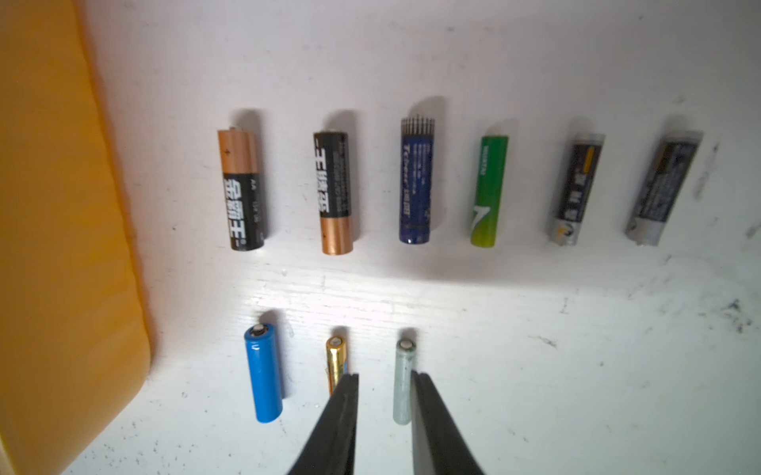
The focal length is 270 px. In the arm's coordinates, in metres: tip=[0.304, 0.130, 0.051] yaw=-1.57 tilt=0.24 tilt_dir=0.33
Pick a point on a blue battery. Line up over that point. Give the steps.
Blue battery: at (260, 335)
Going straight down, the gripper lands at: (387, 323)
Error right in the picture ~ -0.063 m
Error up in the picture ~ -0.005 m
Picture right, in the arm's axes = (cos(yaw), sin(yaw)) = (cos(-1.57), sin(-1.57)) = (0.001, -1.000)
Picture up, in the arm's axes = (-sin(yaw), cos(yaw)) = (1.000, 0.001)
Move = error right * picture right + error up * picture up = -0.063 * (0.001, -1.000) + (-0.005) * (1.000, 0.001) = (-0.005, 0.063) m
Target = tip + move = (0.304, 0.130) + (-0.005, 0.063) = (0.299, 0.193) m
Distance to move = sqrt((-0.005)**2 + 0.063**2) = 0.063 m
Lined up before moving (within 0.02 m)? 0.063 >= 0.02, so no
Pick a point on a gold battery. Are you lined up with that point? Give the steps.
Gold battery: at (337, 345)
Going straight down, the gripper lands at: (387, 323)
Error right in the picture ~ -0.025 m
Error up in the picture ~ -0.009 m
Picture right, in the arm's axes = (cos(yaw), sin(yaw)) = (cos(-1.57), sin(-1.57)) = (0.001, -1.000)
Picture up, in the arm's axes = (-sin(yaw), cos(yaw)) = (1.000, 0.001)
Move = error right * picture right + error up * picture up = -0.025 * (0.001, -1.000) + (-0.009) * (1.000, 0.001) = (-0.009, 0.025) m
Target = tip + move = (0.304, 0.130) + (-0.009, 0.025) = (0.295, 0.155) m
Distance to move = sqrt((-0.009)**2 + 0.025**2) = 0.027 m
Lined up (within 0.02 m)? 0.027 >= 0.02, so no
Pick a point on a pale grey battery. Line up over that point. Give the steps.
Pale grey battery: at (405, 347)
Going straight down, the gripper lands at: (387, 323)
Error right in the picture ~ 0.009 m
Error up in the picture ~ -0.010 m
Picture right, in the arm's axes = (cos(yaw), sin(yaw)) = (cos(-1.57), sin(-1.57)) = (0.001, -1.000)
Picture up, in the arm's axes = (-sin(yaw), cos(yaw)) = (1.000, 0.001)
Move = error right * picture right + error up * picture up = 0.009 * (0.001, -1.000) + (-0.010) * (1.000, 0.001) = (-0.010, -0.009) m
Target = tip + move = (0.304, 0.130) + (-0.010, -0.009) = (0.294, 0.121) m
Distance to move = sqrt((-0.010)**2 + (-0.009)**2) = 0.013 m
Lined up before moving (within 0.02 m)? 0.013 < 0.02, so yes
